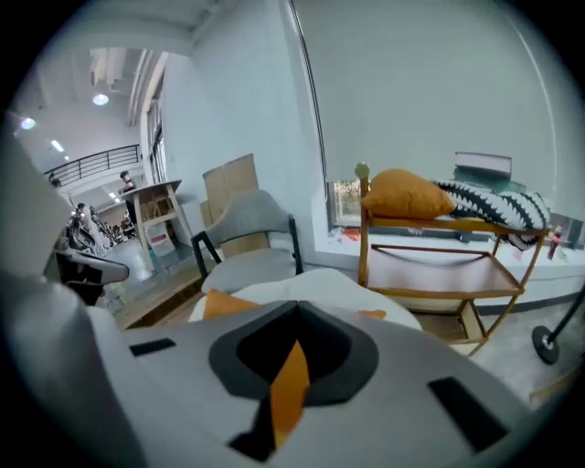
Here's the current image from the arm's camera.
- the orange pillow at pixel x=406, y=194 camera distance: 22.6 centimetres.
